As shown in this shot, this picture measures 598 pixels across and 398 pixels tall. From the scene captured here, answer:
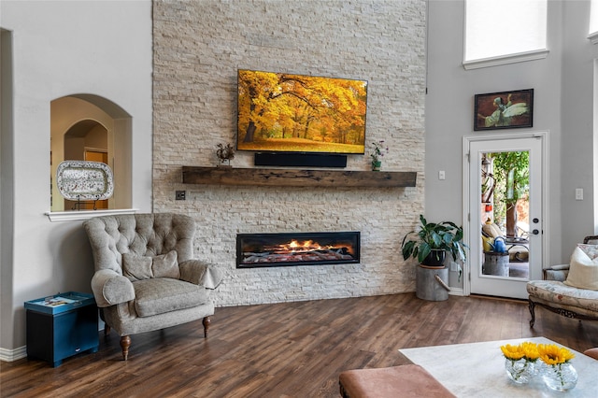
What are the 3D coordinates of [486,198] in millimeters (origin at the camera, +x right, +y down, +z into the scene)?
(2330, -6, 5309)

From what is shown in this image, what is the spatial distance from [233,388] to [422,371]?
1362 millimetres

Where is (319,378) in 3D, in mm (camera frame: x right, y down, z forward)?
(141, 1267, 3006)

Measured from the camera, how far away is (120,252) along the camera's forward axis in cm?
390

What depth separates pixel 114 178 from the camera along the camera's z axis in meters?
4.73

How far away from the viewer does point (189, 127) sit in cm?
482

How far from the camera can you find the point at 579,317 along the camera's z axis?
3785mm

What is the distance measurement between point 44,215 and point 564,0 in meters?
5.95

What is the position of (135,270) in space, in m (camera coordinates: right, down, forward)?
(-1.49, 0.65, 3.90)

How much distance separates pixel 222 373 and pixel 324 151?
2921mm

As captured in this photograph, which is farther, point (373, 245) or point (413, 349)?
point (373, 245)

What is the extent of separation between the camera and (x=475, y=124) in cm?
536

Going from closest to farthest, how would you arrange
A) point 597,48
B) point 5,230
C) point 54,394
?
point 54,394
point 5,230
point 597,48

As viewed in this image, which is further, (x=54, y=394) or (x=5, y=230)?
(x=5, y=230)

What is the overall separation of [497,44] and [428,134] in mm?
1356

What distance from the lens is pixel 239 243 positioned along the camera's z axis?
4.99m

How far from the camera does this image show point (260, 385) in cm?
291

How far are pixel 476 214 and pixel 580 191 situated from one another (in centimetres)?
114

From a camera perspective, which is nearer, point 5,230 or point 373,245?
point 5,230

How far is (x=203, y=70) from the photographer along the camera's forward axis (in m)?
4.85

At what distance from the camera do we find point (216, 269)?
3.90 m

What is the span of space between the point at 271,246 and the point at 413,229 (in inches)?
75.3

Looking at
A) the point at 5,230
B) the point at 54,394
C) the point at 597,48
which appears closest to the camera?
the point at 54,394
